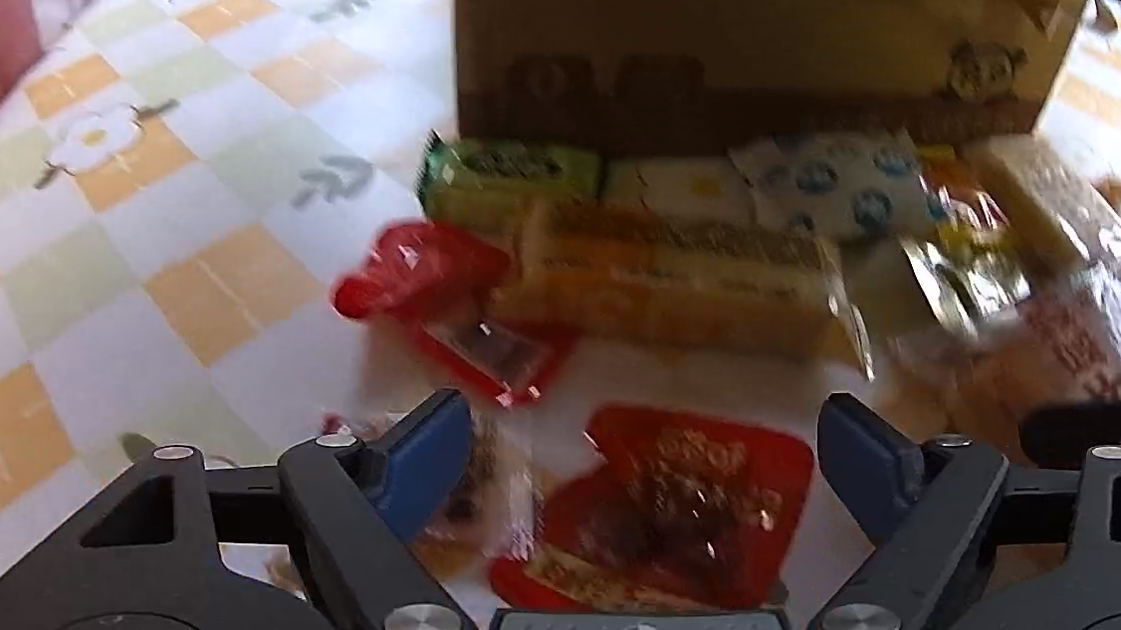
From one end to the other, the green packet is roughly 7 centimetres.
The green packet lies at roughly 27 centimetres from the camera.
